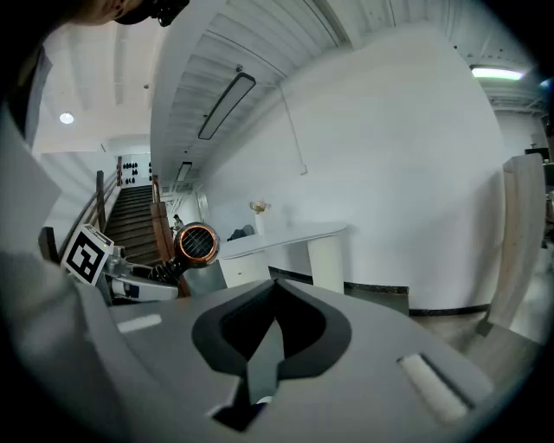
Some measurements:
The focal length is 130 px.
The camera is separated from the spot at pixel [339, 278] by 1.091 meters.
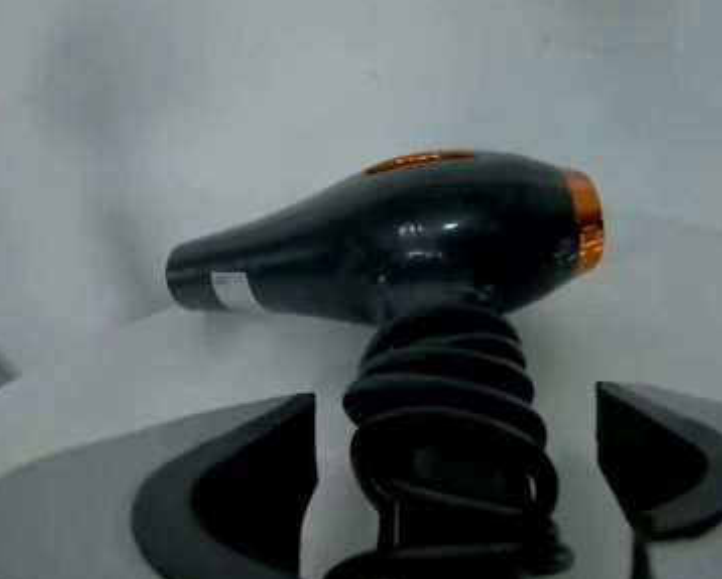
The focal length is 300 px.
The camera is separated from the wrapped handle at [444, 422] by 0.083 meters.
